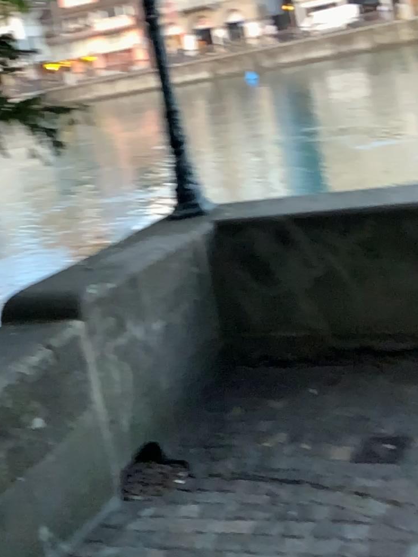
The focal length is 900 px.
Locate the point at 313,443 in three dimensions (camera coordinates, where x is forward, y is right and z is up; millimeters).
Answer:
(3689, 420, -653)

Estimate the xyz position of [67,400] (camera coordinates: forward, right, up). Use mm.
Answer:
(3349, -513, -438)

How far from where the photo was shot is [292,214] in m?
4.34

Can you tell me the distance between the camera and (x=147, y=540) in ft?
10.6

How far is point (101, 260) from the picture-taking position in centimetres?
395

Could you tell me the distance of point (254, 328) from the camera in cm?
458

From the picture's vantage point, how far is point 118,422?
145 inches

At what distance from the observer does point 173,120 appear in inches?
183

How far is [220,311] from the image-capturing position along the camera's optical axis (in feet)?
15.1

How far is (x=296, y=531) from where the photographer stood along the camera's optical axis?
3.07 meters

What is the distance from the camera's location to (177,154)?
15.4ft

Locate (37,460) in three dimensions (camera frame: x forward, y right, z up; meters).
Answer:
(3.19, -0.59, -0.62)
